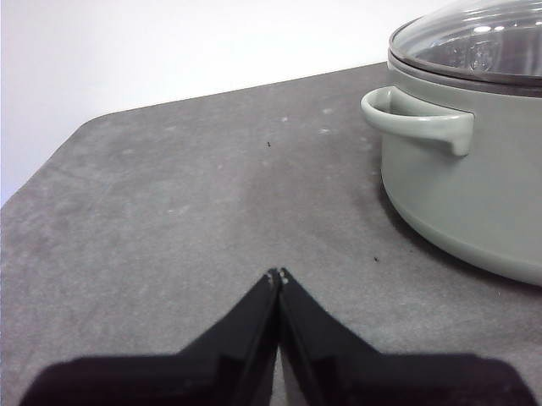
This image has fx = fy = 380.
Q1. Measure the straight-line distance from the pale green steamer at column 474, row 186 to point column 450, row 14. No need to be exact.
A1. 194 mm

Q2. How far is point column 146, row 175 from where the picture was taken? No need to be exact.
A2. 501 mm

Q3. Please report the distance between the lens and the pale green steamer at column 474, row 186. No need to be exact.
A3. 225 mm

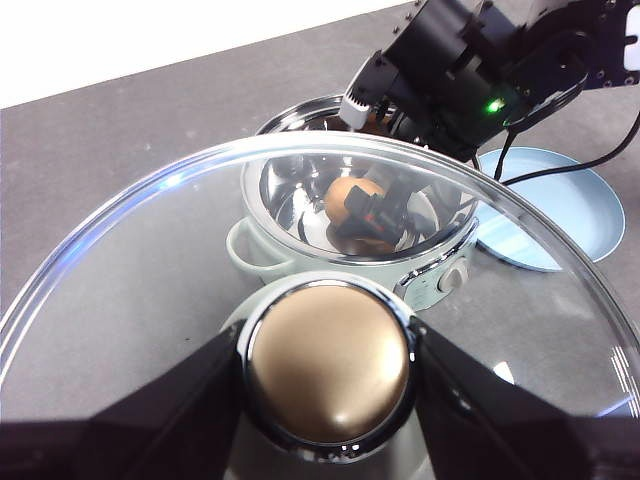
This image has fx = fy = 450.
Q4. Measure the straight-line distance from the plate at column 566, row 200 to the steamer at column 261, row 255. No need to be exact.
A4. 421 mm

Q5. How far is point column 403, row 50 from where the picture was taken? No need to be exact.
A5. 320 mm

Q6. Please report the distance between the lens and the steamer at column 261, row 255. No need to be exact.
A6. 403 mm

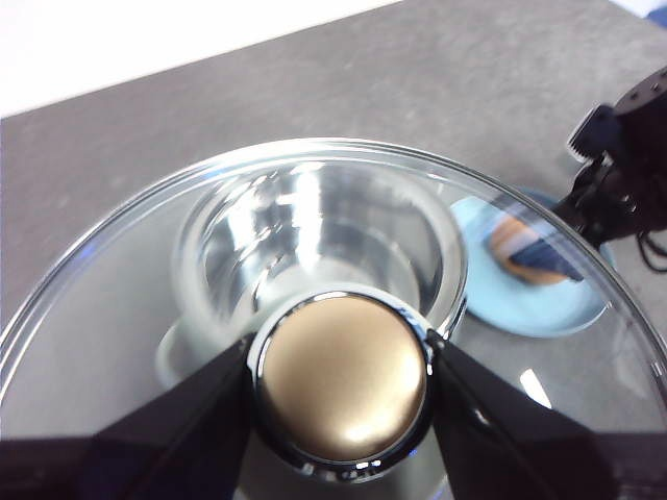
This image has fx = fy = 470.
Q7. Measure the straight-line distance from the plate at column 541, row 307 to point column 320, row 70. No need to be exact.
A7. 507 mm

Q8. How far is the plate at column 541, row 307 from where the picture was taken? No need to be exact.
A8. 512 mm

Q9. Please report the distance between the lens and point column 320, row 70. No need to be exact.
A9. 773 mm

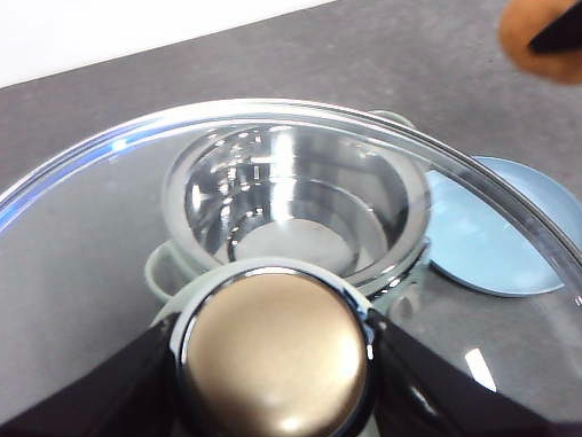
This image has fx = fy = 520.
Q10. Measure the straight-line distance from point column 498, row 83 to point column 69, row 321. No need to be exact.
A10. 676 mm

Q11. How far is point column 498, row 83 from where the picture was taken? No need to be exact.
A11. 796 mm

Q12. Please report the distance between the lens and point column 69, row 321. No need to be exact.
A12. 519 mm

